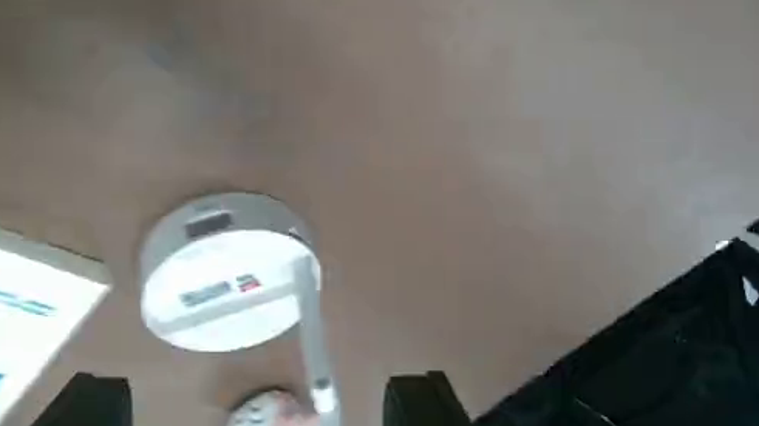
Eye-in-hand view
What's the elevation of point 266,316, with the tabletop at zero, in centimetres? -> 3.4 centimeters
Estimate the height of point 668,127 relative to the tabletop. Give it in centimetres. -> 0.0 centimeters
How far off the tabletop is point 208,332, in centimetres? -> 3.5 centimeters
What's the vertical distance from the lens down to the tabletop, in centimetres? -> 29.2 centimeters
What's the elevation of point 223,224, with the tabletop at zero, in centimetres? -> 2.8 centimeters
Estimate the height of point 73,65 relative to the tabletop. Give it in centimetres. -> 0.0 centimeters
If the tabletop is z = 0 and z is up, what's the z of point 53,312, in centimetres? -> 1.6 centimeters
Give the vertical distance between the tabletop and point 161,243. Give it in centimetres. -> 1.9 centimeters
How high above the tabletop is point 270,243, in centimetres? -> 3.5 centimeters
